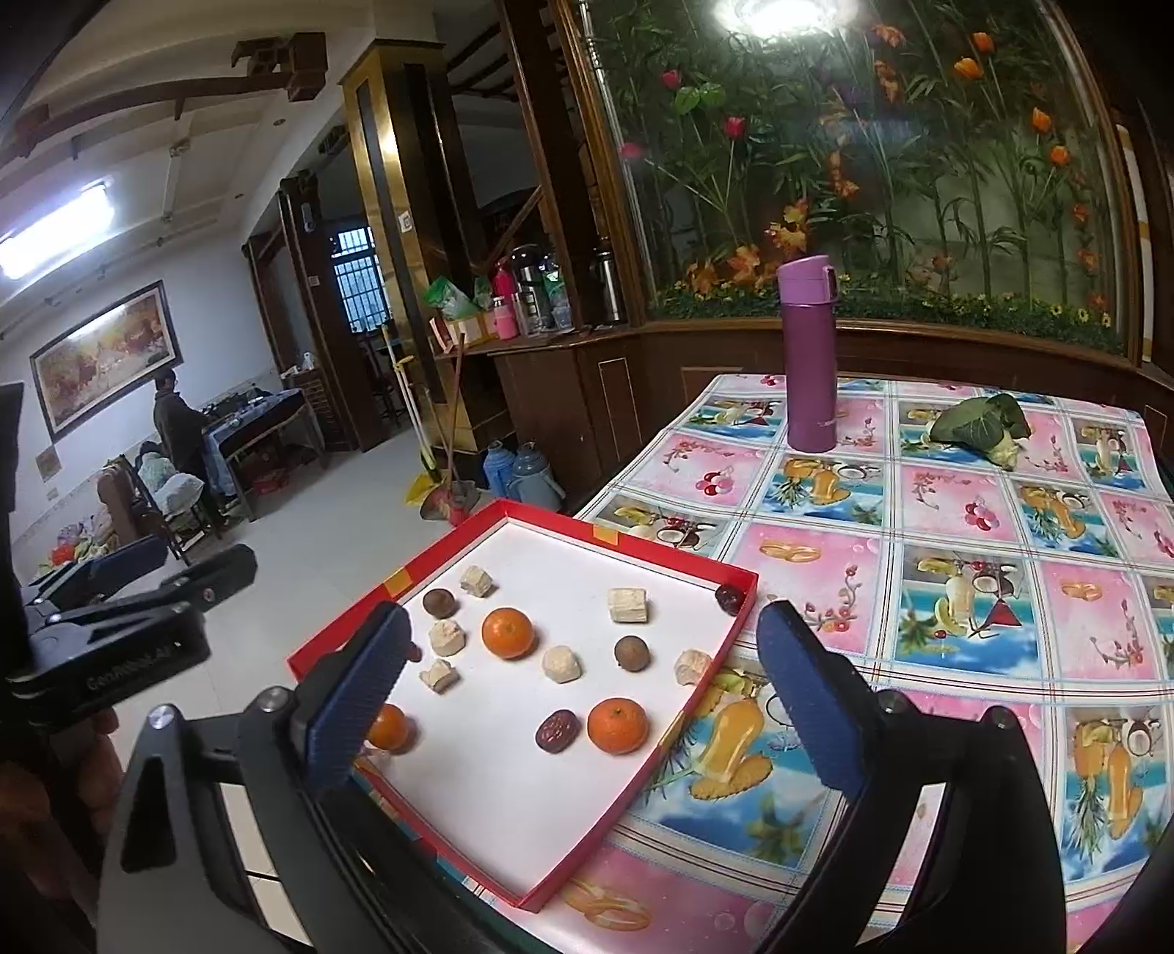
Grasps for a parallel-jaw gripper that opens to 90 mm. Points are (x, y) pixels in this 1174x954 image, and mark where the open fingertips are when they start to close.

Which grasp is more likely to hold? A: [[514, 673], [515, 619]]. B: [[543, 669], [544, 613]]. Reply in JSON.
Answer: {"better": "A", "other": "slips"}

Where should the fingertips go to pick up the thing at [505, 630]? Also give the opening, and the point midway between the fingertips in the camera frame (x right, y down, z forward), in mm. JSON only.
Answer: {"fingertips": [[467, 653], [560, 637]], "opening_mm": 69, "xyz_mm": [-48, 114, 302]}

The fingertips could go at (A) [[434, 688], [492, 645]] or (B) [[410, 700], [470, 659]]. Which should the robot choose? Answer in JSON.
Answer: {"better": "B", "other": "finger_hits_object"}

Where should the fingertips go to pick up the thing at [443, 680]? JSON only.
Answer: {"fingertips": [[417, 700], [470, 666]]}

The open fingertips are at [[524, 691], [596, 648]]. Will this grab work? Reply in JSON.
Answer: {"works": true}

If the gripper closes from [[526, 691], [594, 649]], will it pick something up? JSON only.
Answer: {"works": true}

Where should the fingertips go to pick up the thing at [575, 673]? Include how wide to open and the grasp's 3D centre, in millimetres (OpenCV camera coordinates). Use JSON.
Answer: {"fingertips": [[531, 679], [594, 660]], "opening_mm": 45, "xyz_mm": [-13, 124, 283]}

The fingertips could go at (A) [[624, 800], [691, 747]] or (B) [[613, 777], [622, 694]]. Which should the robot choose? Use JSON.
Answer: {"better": "B", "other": "misses"}

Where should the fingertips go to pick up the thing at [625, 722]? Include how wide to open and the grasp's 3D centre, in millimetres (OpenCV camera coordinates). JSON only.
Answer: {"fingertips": [[585, 757], [650, 710]], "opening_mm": 48, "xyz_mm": [21, 143, 231]}

